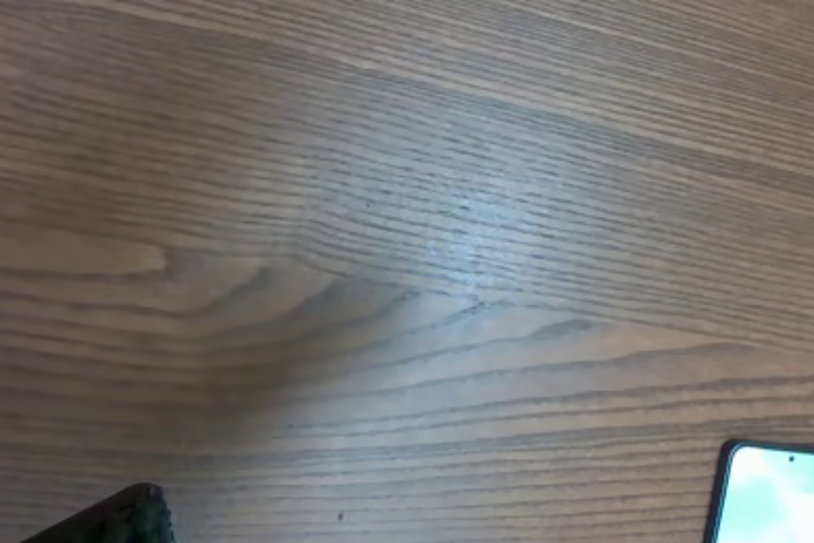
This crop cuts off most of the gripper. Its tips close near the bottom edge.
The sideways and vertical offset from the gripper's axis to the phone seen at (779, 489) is 0.144 m right and 0.180 m down.
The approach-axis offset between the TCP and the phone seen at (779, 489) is 0.200 m.
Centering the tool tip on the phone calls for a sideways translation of 0.144 m right.
